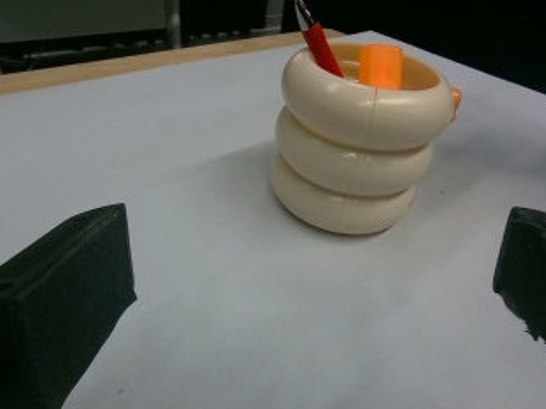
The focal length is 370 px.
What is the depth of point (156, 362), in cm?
16.8
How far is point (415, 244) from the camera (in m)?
0.250
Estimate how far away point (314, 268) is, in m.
0.223
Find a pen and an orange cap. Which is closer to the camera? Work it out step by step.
Pen: pixel (311, 29), depth ≈ 20.9 cm
Orange cap: pixel (383, 57), depth ≈ 23.3 cm
Compare the depths: 20.9 < 23.3
Closer to the camera: pen
